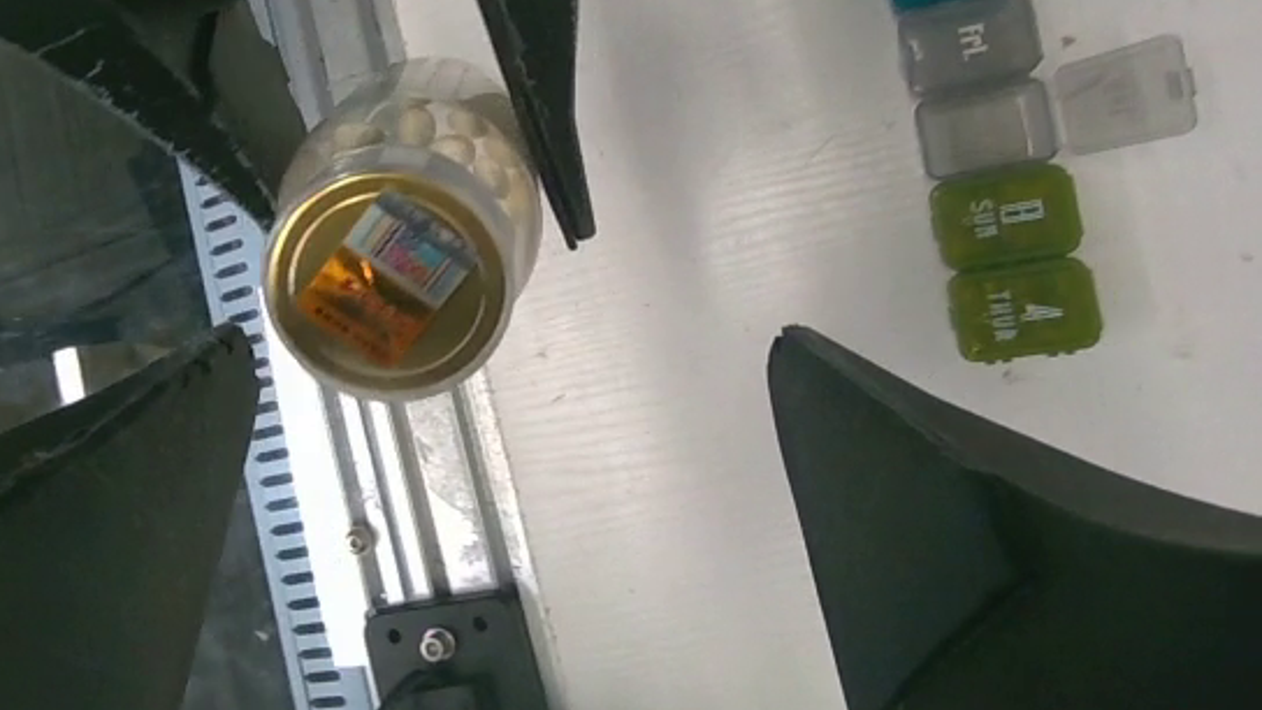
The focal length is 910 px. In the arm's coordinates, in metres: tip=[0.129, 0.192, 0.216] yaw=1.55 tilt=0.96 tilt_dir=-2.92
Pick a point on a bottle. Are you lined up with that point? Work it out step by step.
Bottle: at (402, 265)
Where the gripper would land if lowered straight down: (514, 343)
Error right in the image ≈ -0.012 m
Error up in the image ≈ 0.013 m
Image right, in the arm's axes = (cos(yaw), sin(yaw)) = (cos(1.55), sin(1.55)) = (0.021, 1.000)
Image up, in the arm's axes = (-sin(yaw), cos(yaw)) = (-1.000, 0.021)
Move = error right × image right + error up × image up = -0.012 × (0.021, 1.000) + 0.013 × (-1.000, 0.021) = (-0.013, -0.012) m
Goal = tip + move = (0.129, 0.192) + (-0.013, -0.012) = (0.116, 0.180) m
Distance to move = √((-0.013)² + (-0.012)²) = 0.018 m
Lined up (within 0.02 m)? 0.018 < 0.02, so yes
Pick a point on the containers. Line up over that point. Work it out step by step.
Containers: at (987, 103)
Where the gripper would land if lowered straight down: (514, 343)
Error right in the image ≈ 0.099 m
Error up in the image ≈ 0.066 m
Image right, in the arm's axes = (cos(yaw), sin(yaw)) = (cos(1.55), sin(1.55)) = (0.021, 1.000)
Image up, in the arm's axes = (-sin(yaw), cos(yaw)) = (-1.000, 0.021)
Move = error right × image right + error up × image up = 0.099 × (0.021, 1.000) + 0.066 × (-1.000, 0.021) = (-0.064, 0.100) m
Goal = tip + move = (0.129, 0.192) + (-0.064, 0.100) = (0.065, 0.292) m
Distance to move = √((-0.064)² + 0.100²) = 0.119 m
Lined up before moving (within 0.02 m)? 0.119 ≥ 0.02, so no
